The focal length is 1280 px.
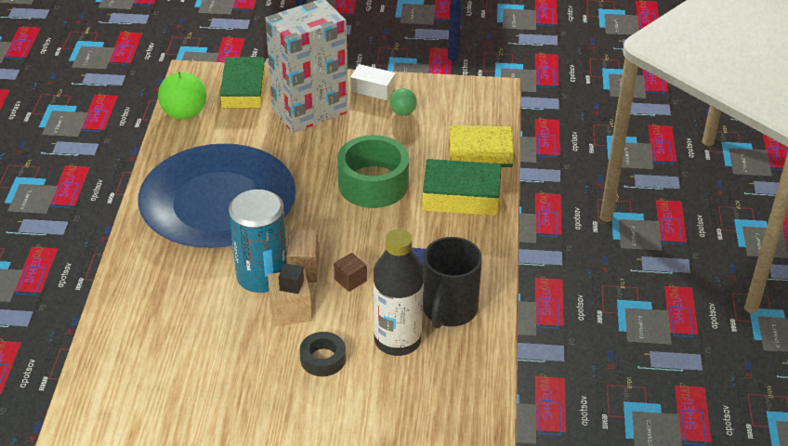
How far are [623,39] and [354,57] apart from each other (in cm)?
70.3

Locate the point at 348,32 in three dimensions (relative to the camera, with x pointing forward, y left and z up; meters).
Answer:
(3.346, 0.120, 0.496)

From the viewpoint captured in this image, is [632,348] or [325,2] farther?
[632,348]

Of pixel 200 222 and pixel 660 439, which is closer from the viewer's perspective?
pixel 200 222

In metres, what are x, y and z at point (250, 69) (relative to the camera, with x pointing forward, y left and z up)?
(1.904, 0.213, 0.228)

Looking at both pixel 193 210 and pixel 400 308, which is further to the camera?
pixel 193 210

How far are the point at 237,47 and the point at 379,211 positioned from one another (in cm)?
167.9

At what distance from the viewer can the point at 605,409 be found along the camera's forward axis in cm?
243.9

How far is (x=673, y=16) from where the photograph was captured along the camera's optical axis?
259.4cm

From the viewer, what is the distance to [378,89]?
1889 millimetres

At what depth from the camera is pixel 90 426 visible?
1451mm

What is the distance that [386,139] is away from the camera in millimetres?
1753

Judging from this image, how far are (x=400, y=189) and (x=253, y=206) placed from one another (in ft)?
0.839

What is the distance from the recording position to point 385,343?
1.522 metres

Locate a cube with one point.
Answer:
[350, 271]

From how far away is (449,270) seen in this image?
1.595 metres

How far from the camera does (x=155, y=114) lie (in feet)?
6.127

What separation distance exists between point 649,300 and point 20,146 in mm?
1482
